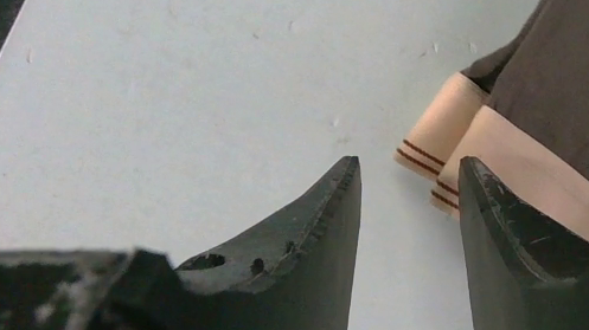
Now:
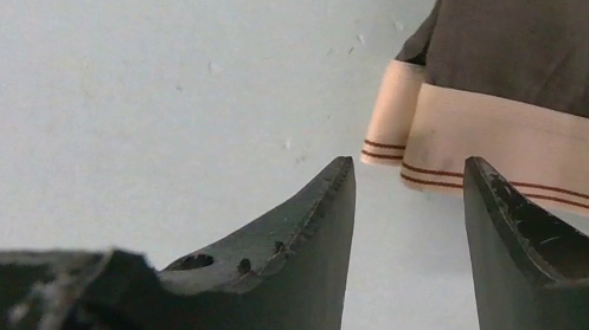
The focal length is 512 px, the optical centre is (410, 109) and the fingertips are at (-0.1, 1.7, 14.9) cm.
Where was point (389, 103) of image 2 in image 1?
[440, 110]
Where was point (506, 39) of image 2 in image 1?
[564, 93]
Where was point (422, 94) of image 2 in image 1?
[479, 115]
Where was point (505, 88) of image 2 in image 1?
[549, 138]
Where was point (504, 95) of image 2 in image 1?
[546, 144]
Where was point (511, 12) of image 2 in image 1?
[581, 69]
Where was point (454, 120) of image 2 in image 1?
[498, 151]
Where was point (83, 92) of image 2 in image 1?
[167, 9]
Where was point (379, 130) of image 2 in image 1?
[422, 135]
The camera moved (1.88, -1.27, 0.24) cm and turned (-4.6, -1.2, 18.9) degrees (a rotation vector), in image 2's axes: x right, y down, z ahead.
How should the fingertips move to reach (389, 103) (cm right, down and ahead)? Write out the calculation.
Same point in image 1: (440, 110)
Lens distortion: small
With the camera's turn undone = (440, 110) rotated by (4.6, 1.2, -18.9) degrees = (443, 58)
Shift in x = 443 - 389 = 54 px
Pixels from centre = 443 - 410 = 33 px
Depth = (focal length * move right - pixels from centre * move ahead) / shift = (512 * 1.88 - 33 * 0.24) / 54 = (962.56 - 7.92) / 54 = 954.64 / 54 = 17.7 cm
Right of the camera = (x - centre x) * depth / focal length = (389 - 410) * 17.7 / 512 = -0.7 cm
Down from the camera = (y - centre y) * depth / focal length = (103 - 109) * 17.7 / 512 = -0.2 cm
From the fingertips = (right, down, depth) - fingertips = (-0.7, -0.2, 17.7) - (-0.1, 1.7, 14.9) = (-0.6, -1.9, 2.8) cm
Would the fingertips close on that exact spot? no
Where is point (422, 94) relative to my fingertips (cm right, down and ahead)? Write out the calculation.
Same point in image 1: (479, 115)
Lens distortion: small
With the camera's turn undone = (479, 115) rotated by (4.6, 1.2, -18.9) degrees = (482, 50)
Shift in x = 482 - 422 = 60 px
Pixels from centre = 482 - 410 = 72 px
Depth = (focal length * move right - pixels from centre * move ahead) / shift = (512 * 1.88 - 72 * 0.24) / 60 = (962.56 - 17.28) / 60 = 945.28 / 60 = 15.8 cm
Right of the camera = (x - centre x) * depth / focal length = (422 - 410) * 15.8 / 512 = 0.4 cm
Down from the camera = (y - centre y) * depth / focal length = (94 - 109) * 15.8 / 512 = -0.5 cm
From the fingertips = (right, down, depth) - fingertips = (0.4, -0.5, 15.8) - (-0.1, 1.7, 14.9) = (0.5, -2.2, 0.9) cm
Would the fingertips close on that exact spot? no
